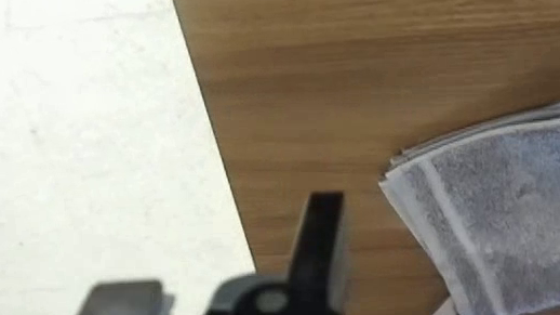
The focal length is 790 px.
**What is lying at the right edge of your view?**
It is a stack of folded cloths that look like towels.

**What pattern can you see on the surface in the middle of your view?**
It has a streaky wood-grain pattern.

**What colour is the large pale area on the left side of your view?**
Off-white

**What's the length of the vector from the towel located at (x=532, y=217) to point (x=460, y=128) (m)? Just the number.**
0.089

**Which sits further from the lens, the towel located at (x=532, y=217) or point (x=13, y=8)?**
point (x=13, y=8)

